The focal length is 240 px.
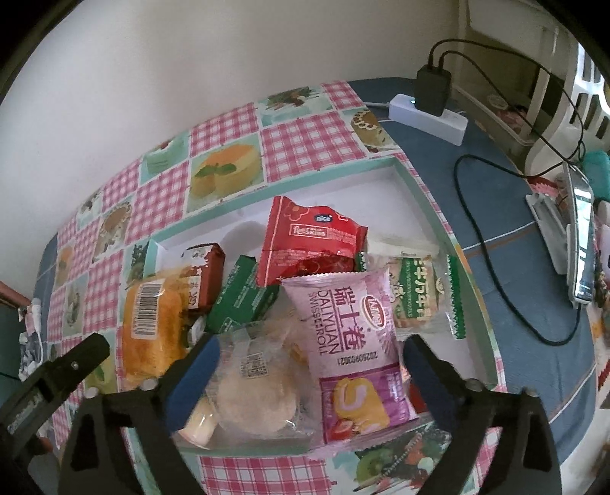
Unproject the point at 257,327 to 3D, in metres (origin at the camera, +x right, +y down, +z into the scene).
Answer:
(-0.034, 0.039, 0.149)

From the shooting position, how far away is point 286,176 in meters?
0.26

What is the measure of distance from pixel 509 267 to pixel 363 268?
16.2 cm

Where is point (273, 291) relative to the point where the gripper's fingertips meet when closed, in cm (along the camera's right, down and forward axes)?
(-3.0, -1.8, 5.7)

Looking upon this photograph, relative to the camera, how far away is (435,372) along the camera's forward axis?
7.2 centimetres

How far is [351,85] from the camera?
33.2 cm

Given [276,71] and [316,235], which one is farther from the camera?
[276,71]

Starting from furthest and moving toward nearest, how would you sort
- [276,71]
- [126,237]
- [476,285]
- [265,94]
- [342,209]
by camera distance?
[265,94], [276,71], [126,237], [342,209], [476,285]

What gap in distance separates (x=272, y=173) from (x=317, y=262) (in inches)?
6.18

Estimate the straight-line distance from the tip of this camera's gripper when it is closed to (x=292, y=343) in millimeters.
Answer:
23

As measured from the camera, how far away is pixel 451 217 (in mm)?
205

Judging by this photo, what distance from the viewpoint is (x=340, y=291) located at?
12.2 cm

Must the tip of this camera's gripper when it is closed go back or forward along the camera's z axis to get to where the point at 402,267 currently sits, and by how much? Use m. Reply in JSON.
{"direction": "forward", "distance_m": 0.023}

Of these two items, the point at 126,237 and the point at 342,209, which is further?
the point at 126,237

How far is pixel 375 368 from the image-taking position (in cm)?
10.1

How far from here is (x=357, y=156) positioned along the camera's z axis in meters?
0.26

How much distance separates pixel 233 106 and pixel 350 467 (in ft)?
1.79

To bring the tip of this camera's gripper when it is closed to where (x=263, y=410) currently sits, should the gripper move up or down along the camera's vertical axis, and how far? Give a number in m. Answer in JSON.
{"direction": "down", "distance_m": 0.055}

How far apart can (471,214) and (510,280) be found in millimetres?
80

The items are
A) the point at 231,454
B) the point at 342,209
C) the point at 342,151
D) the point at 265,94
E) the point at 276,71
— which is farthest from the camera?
the point at 265,94

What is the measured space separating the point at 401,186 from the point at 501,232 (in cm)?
12.5

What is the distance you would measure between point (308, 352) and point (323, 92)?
396 millimetres

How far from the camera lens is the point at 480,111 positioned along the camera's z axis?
0.28 metres

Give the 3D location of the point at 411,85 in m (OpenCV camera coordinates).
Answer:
(0.203, -0.363, 0.324)

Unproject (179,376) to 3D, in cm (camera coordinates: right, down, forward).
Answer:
(-4.8, 4.0, 7.1)

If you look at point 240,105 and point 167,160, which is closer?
point 167,160

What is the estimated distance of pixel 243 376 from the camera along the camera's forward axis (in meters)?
0.14
